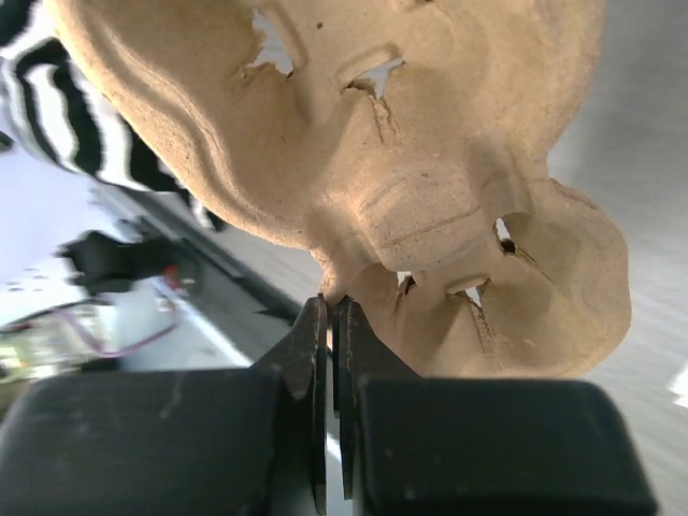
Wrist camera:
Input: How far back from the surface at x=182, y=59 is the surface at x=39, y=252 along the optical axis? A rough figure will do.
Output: The surface at x=39, y=252 sits 74 cm further back.
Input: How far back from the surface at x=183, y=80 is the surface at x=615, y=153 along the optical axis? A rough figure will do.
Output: The surface at x=615, y=153 sits 17 cm further back.
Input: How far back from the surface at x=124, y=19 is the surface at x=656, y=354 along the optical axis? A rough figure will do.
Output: The surface at x=656, y=354 sits 18 cm further back.
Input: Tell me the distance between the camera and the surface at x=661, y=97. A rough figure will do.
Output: Roughly 25 cm from the viewpoint.
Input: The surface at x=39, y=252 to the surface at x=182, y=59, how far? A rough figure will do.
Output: The distance is about 94 cm.
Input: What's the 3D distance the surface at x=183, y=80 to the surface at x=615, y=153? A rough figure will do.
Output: Best guess: 28 cm.
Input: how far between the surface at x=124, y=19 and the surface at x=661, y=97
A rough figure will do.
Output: The distance is about 29 cm.
